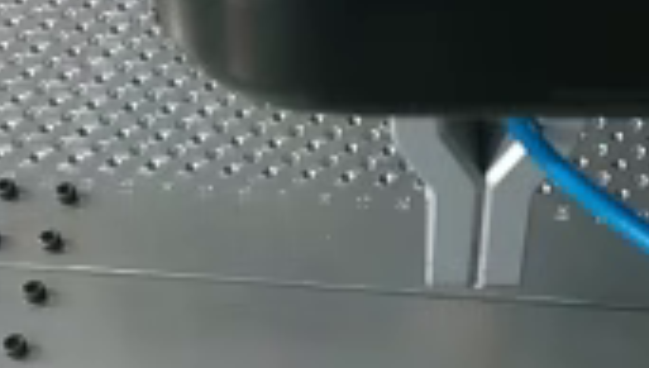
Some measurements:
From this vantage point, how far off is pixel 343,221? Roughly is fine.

~0.57 metres

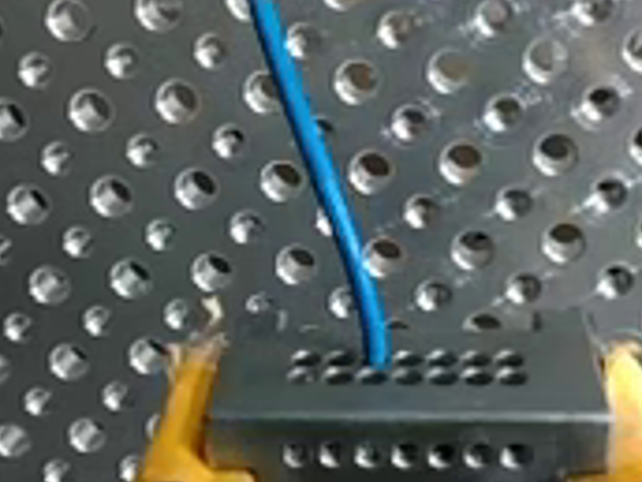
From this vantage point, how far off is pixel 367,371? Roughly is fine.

~0.12 metres

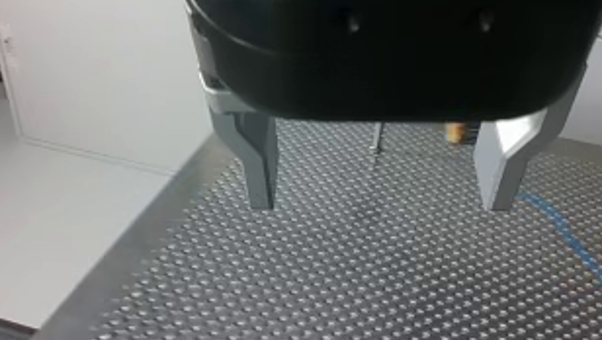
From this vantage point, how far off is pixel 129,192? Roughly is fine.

~1.94 metres

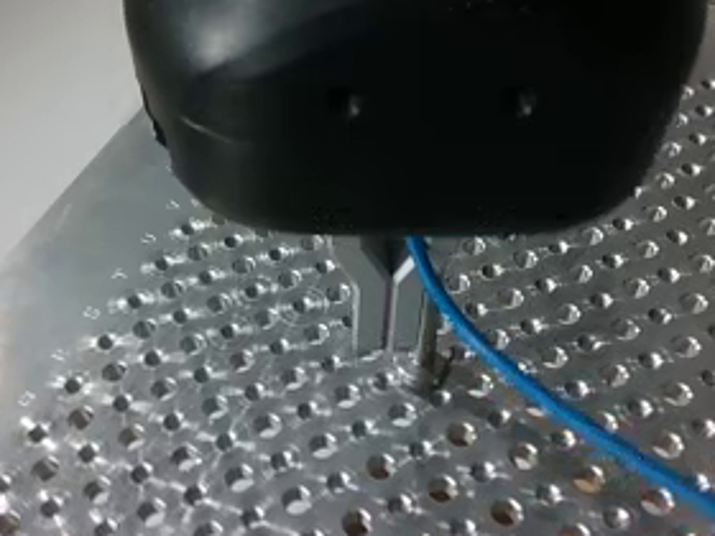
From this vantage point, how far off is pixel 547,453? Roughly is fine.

~0.24 metres

